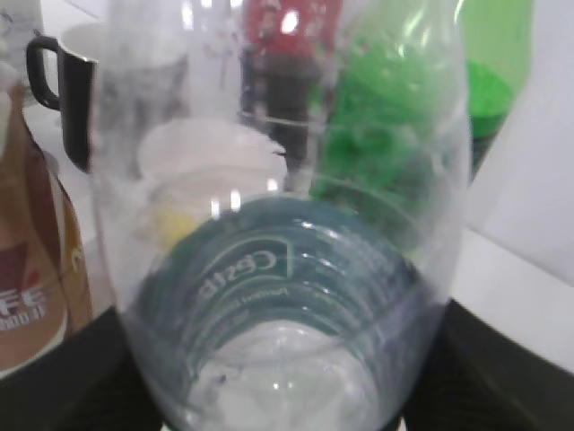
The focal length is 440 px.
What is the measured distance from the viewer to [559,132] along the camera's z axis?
28.2 centimetres

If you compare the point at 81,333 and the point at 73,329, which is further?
the point at 73,329

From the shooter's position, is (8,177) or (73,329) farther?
(73,329)

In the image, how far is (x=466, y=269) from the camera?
295 millimetres

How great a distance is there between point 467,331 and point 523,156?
0.847ft

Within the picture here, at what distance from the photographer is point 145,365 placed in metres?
0.091

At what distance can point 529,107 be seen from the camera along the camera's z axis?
0.948 feet

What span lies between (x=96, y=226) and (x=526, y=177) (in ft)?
0.937

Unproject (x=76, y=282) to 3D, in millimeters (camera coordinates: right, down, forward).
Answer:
(-87, 34, 181)

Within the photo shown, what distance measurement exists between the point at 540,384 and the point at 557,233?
28.2 cm

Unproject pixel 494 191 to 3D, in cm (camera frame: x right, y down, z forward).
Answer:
(14.9, -0.5, 32.2)

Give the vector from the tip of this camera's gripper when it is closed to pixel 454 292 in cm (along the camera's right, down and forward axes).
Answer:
(10.5, 3.3, 15.7)

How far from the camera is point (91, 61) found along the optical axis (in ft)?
0.881

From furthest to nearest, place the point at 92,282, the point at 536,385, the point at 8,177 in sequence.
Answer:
the point at 92,282 > the point at 8,177 > the point at 536,385

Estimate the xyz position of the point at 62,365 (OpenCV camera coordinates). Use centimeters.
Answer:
(-3.7, 2.7, 7.3)

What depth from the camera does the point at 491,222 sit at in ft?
1.092

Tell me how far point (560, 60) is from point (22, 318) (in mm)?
310

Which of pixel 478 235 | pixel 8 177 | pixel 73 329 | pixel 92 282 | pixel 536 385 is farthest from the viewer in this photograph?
pixel 478 235

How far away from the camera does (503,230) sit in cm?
32.9

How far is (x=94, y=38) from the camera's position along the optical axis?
30.2 centimetres

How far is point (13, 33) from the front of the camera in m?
0.313

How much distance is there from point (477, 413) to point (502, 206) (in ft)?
0.950

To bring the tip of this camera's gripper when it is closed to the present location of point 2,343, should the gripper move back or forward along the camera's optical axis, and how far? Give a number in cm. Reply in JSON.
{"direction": "forward", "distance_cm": 4.2}

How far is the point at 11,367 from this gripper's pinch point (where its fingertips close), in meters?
0.128

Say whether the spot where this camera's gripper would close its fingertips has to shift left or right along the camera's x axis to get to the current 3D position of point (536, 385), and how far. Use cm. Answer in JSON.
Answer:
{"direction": "right", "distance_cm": 3.7}

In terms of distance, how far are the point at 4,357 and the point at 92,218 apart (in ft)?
0.408

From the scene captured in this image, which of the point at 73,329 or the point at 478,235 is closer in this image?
the point at 73,329
